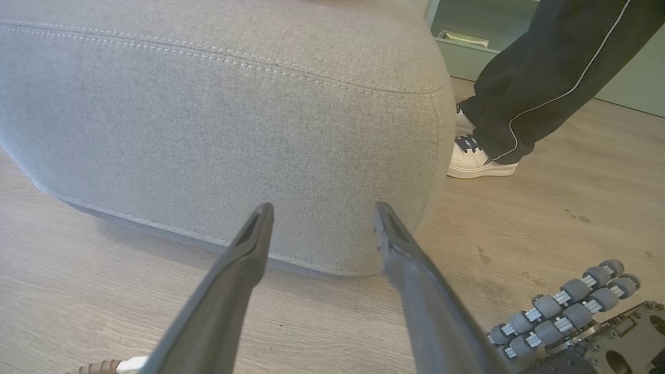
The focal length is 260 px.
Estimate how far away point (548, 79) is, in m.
0.520
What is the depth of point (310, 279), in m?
0.422
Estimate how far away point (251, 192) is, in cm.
24.5
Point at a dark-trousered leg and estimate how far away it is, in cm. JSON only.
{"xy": [535, 78], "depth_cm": 53.3}
